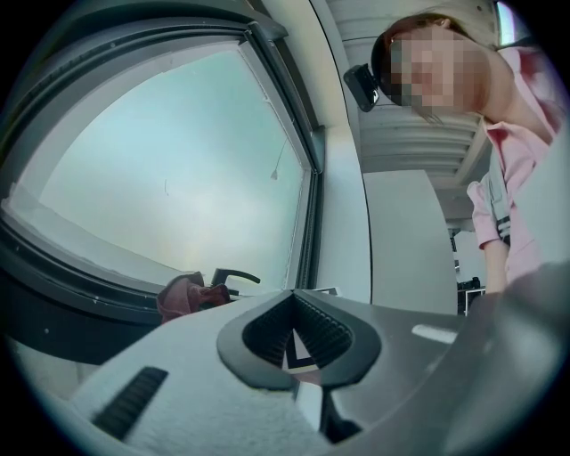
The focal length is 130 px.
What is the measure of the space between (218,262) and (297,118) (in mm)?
655

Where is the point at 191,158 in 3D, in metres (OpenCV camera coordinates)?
(-0.195, -0.136, 0.222)

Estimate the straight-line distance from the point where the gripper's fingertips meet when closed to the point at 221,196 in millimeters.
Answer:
275

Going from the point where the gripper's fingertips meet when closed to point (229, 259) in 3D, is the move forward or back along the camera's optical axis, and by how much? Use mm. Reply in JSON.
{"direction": "forward", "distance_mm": 198}

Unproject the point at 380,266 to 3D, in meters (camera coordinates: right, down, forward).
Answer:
(0.420, 0.189, 0.531)

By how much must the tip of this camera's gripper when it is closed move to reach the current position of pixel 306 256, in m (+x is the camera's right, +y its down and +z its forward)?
(0.076, 0.091, 0.494)

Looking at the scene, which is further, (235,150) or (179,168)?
(235,150)

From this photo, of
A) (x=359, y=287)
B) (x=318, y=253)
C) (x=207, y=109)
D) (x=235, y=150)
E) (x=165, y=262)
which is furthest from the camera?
(x=318, y=253)

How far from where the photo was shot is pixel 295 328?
0.319 feet

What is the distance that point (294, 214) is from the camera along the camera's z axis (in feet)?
2.239

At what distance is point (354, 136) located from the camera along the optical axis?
4.035ft

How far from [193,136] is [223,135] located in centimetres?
8.6

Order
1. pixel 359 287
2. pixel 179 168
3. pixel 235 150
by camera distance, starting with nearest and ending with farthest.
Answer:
pixel 179 168
pixel 235 150
pixel 359 287

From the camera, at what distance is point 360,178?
76.2 centimetres

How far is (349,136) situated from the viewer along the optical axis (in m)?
0.966

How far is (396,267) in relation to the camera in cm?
50.2

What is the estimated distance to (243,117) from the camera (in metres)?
0.346

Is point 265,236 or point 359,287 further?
point 359,287

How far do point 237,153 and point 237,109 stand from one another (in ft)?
0.499

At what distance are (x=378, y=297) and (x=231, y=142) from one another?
30.69 inches

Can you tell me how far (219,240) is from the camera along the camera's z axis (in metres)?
0.286

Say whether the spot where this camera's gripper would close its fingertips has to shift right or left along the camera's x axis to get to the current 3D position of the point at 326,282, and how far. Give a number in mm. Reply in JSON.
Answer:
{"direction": "right", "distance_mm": 171}

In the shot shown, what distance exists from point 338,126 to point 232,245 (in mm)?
1419

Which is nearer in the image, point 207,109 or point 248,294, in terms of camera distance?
point 207,109

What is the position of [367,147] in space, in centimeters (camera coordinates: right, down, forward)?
(100.2, -99.2, 143.1)

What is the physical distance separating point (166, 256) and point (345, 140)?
1284 millimetres

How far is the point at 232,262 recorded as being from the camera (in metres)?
0.318
